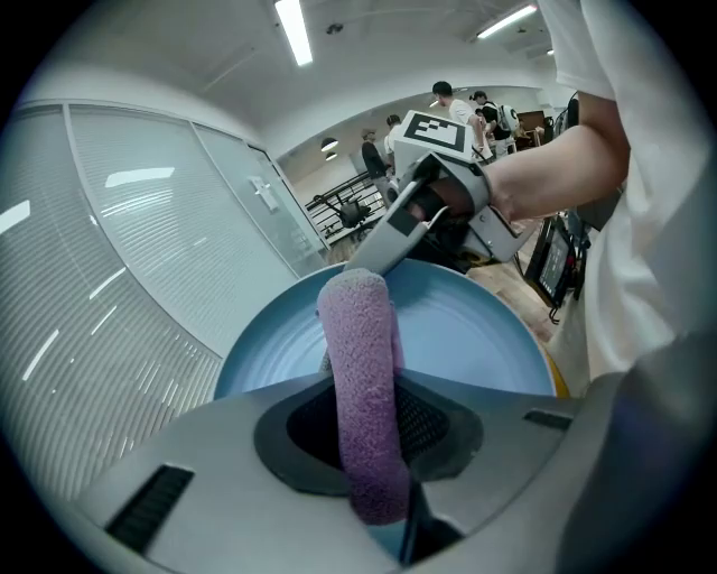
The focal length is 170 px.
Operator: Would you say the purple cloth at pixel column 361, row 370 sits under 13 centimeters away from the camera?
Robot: yes
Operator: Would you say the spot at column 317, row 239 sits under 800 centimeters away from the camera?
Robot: yes
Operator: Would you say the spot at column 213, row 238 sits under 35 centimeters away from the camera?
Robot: no
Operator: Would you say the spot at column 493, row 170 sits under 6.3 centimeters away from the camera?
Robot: no
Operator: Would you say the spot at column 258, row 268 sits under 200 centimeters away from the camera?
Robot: yes
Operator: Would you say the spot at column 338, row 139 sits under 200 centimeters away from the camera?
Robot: no
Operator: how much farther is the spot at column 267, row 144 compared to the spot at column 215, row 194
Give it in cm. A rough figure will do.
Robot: 143
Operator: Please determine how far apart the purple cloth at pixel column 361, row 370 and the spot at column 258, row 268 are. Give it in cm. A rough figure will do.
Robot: 133
